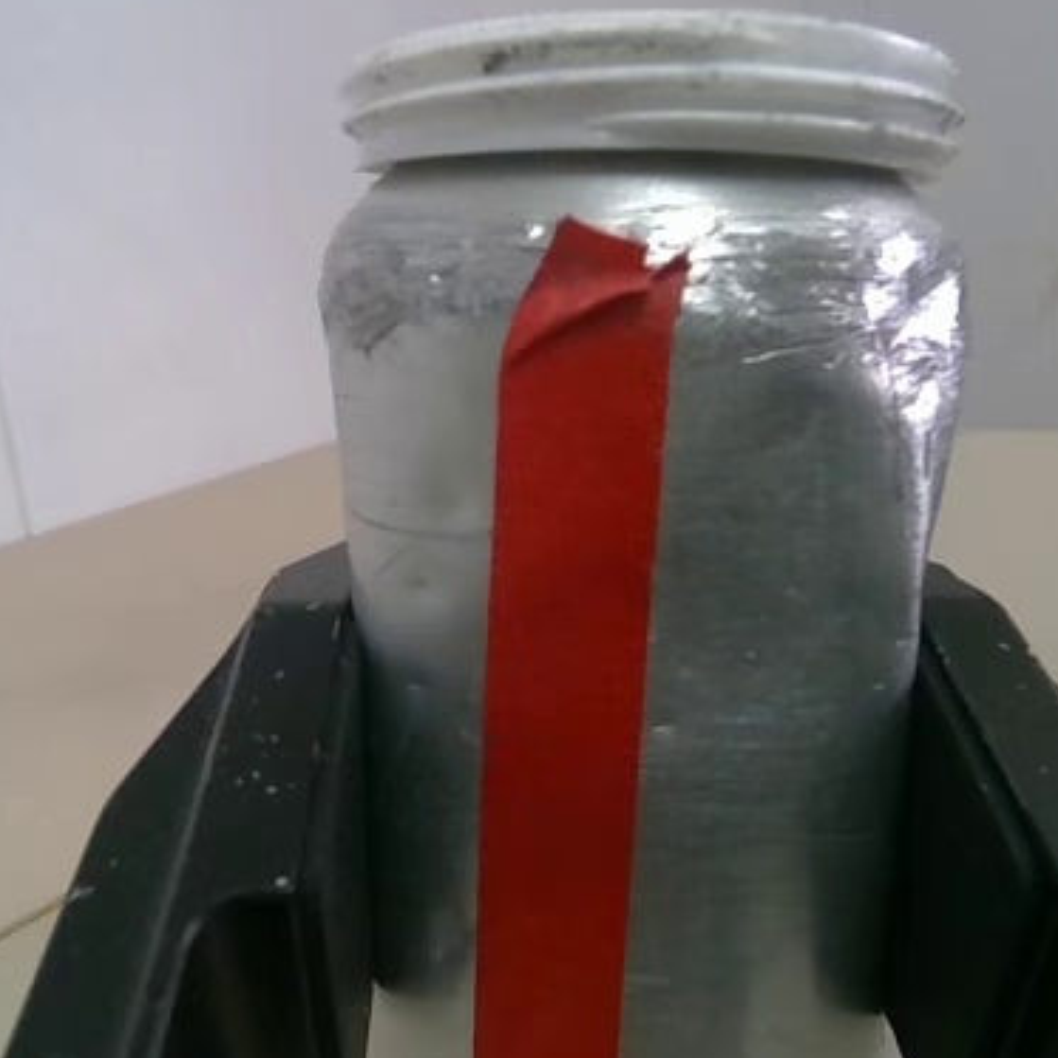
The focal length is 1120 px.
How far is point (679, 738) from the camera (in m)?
0.065
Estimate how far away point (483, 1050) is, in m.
0.069
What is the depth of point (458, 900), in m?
0.071
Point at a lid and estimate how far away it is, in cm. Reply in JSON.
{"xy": [580, 80], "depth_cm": 6.1}
